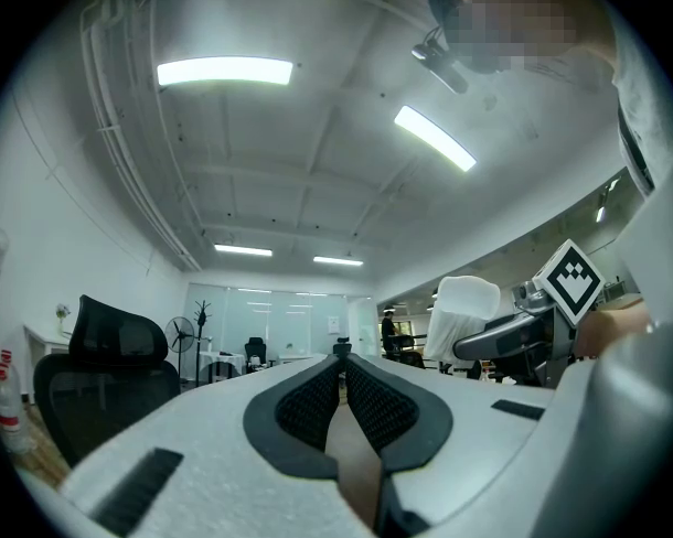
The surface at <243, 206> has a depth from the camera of 3.2 m.
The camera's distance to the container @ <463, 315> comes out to 0.2 m.
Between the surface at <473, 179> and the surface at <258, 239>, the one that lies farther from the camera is the surface at <258, 239>.
